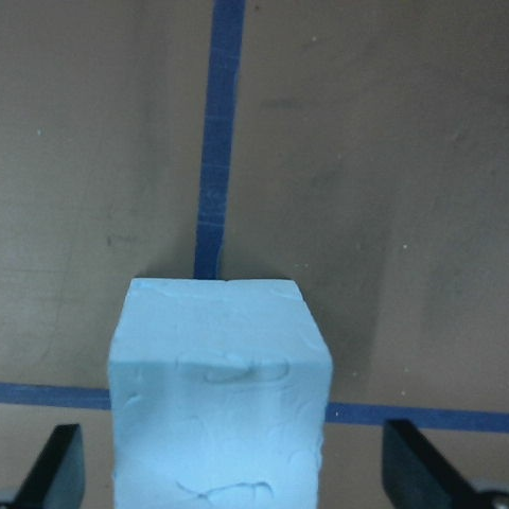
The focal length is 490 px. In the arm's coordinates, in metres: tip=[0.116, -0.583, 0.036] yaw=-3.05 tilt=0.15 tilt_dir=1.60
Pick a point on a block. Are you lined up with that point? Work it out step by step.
Block: at (216, 392)
Where the gripper would land: (229, 432)
Gap right in the picture ≈ -0.005 m
Gap up in the picture ≈ 0.028 m
Picture right, in the arm's axes = (cos(yaw), sin(yaw)) = (cos(-3.05), sin(-3.05)) = (-0.996, -0.091)
Picture up, in the arm's axes = (-sin(yaw), cos(yaw)) = (0.091, -0.996)
Move = gap right × picture right + gap up × picture up = -0.005 × (-0.996, -0.091) + 0.028 × (0.091, -0.996) = (0.008, -0.027) m
Goal = tip + move = (0.116, -0.583) + (0.008, -0.027) = (0.124, -0.610) m
Length of the move = √(0.008² + (-0.027)²) = 0.028 m
Lined up (within 0.02 m)? 0.028 ≥ 0.02, so no
